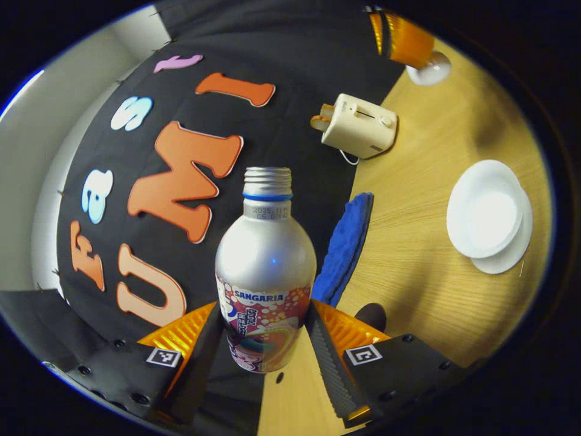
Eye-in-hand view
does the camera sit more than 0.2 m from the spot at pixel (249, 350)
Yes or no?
no

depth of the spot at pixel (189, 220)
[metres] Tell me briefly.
The distance from the camera to the spot at pixel (189, 220) is 0.487 m.

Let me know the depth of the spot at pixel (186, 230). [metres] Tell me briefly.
Measured from the camera, the spot at pixel (186, 230) is 0.484 m away.

